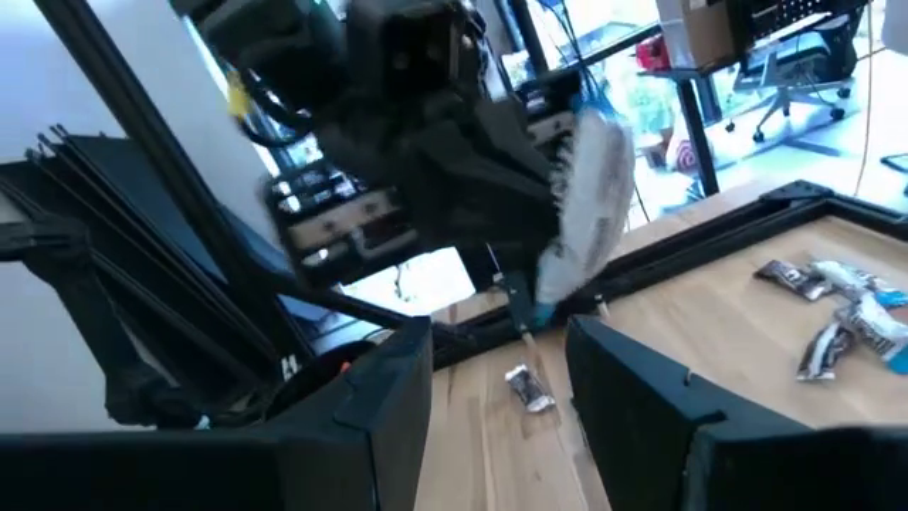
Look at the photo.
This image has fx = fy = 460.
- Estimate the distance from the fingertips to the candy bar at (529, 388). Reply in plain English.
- Straight-line range from the fingertips to the candy bar at (529, 388): 0.444 meters.
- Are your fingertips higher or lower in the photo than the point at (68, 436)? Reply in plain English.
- In the photo, the fingertips appear higher than the point at (68, 436).
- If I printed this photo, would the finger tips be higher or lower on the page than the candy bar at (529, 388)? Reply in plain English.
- The finger tips are higher in the photo.
